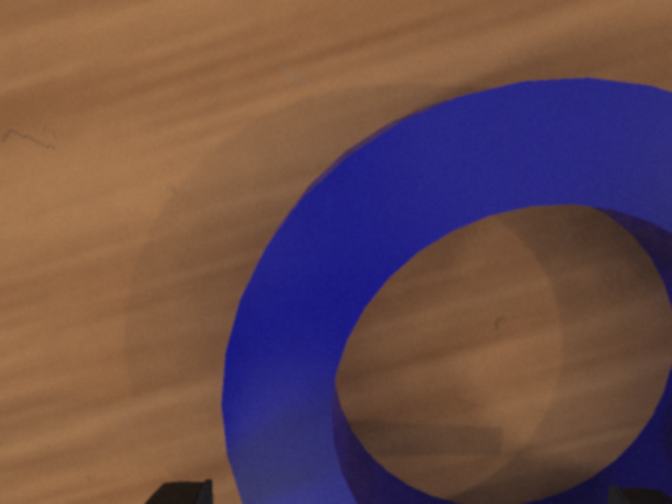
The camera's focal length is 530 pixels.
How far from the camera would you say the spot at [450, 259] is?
approx. 113 millimetres

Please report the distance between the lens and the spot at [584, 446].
approx. 123 millimetres

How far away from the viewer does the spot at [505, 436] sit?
approx. 122 millimetres

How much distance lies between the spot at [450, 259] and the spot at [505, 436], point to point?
approx. 45 millimetres

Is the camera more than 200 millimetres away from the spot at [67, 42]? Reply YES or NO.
NO

